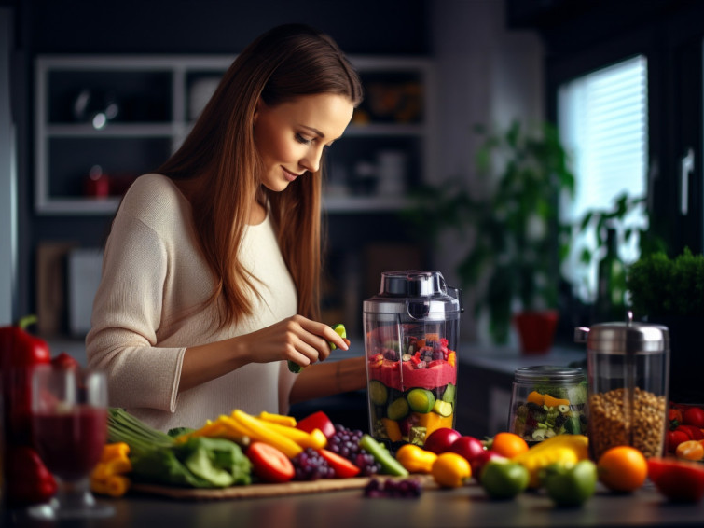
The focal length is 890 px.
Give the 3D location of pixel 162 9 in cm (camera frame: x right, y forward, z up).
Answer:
(-101, 478, 136)

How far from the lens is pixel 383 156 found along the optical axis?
4810 millimetres

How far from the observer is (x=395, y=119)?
4.84m

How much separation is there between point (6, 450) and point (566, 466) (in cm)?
73

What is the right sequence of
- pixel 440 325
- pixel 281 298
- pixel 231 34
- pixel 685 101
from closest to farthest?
pixel 440 325
pixel 281 298
pixel 685 101
pixel 231 34

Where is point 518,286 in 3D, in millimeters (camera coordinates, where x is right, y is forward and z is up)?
(722, 3829, -99)

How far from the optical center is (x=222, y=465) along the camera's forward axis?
3.95 feet

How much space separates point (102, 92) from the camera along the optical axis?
4.69 meters

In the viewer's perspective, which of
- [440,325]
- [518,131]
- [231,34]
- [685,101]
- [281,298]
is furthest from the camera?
[231,34]

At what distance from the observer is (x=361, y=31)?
194 inches

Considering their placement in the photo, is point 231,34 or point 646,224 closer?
point 646,224

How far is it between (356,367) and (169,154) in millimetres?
3151

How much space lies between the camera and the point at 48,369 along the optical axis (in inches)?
42.2

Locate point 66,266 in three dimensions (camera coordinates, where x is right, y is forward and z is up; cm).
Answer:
(-149, 467, -1)

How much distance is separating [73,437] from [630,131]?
287 cm

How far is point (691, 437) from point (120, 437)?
944 mm

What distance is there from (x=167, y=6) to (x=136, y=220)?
344 cm

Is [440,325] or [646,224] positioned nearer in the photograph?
[440,325]

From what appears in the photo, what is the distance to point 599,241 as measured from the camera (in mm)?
3069

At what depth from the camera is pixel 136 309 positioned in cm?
161

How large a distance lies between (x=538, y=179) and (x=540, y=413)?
2.44 meters

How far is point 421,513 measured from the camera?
110 centimetres

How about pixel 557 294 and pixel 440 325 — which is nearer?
pixel 440 325
